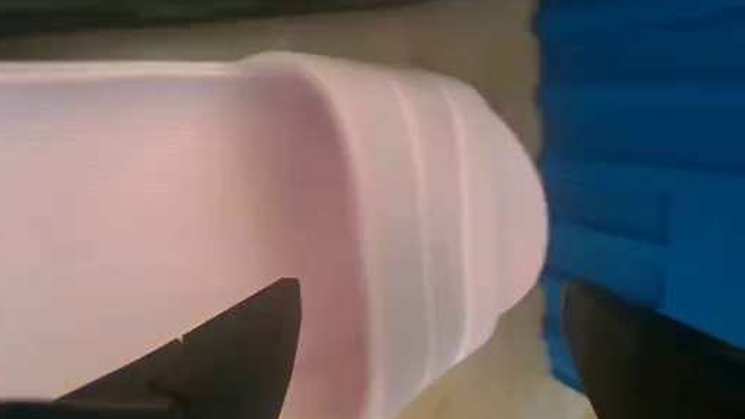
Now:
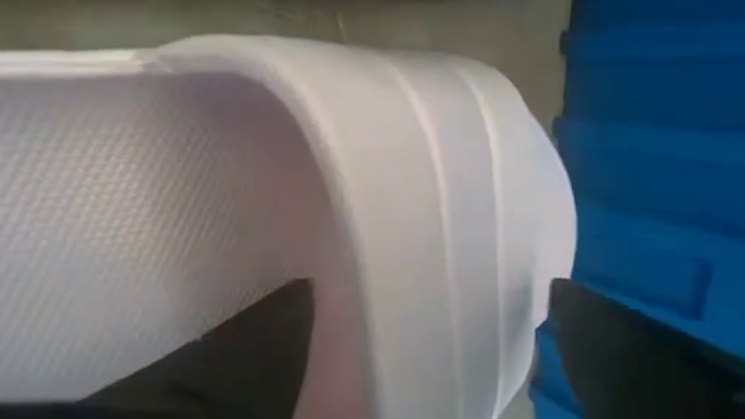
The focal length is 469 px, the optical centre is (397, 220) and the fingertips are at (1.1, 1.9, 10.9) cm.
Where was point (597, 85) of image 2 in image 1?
[564, 55]
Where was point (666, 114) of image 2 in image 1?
[620, 72]
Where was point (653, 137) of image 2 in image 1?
[612, 92]
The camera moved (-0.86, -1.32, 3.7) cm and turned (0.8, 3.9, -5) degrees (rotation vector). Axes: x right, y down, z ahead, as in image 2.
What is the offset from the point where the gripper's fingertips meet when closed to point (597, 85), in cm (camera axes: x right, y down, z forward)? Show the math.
In image 1: (564, 55)
Lens distortion: small
Corrected for the turn = (564, 55) rotated by (-0.8, -3.9, 5) degrees = (541, 79)
Disparity in x = 541 - 597 = -56 px
Pixels from centre = 541 - 397 = 144 px
Depth = (focal length * move right - pixels from centre * move ahead) / disparity = (469 * (-0.86) - 144 * 3.7) / (-56) = (-403.34 - 532.8) / (-56) = -936.14 / (-56) = 16.7 cm
Right of the camera = (x - centre x) * depth / focal length = (597 - 397) * 16.7 / 469 = 7.1 cm
Down from the camera = (y - centre y) * depth / focal length = (85 - 220) * 16.7 / 469 = -4.8 cm
From the fingertips = (right, down, depth) - fingertips = (7.1, -4.8, 16.7) - (1.1, 1.9, 10.9) = (6.0, -6.7, 5.8) cm
Would closing now pinch that exact spot? no
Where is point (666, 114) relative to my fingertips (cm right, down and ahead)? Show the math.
In image 1: (620, 72)
Lens distortion: small
Corrected for the turn = (620, 72) rotated by (-0.8, -3.9, 5) degrees = (592, 101)
Disparity in x = 592 - 666 = -74 px
Pixels from centre = 592 - 397 = 195 px
Depth = (focal length * move right - pixels from centre * move ahead) / disparity = (469 * (-0.86) - 195 * 3.7) / (-74) = (-403.34 - 721.5) / (-74) = -1124.84 / (-74) = 15.2 cm
Right of the camera = (x - centre x) * depth / focal length = (666 - 397) * 15.2 / 469 = 8.7 cm
Down from the camera = (y - centre y) * depth / focal length = (114 - 220) * 15.2 / 469 = -3.4 cm
From the fingertips = (right, down, depth) - fingertips = (8.7, -3.4, 15.2) - (1.1, 1.9, 10.9) = (7.6, -5.3, 4.3) cm
Would closing now pinch that exact spot? no
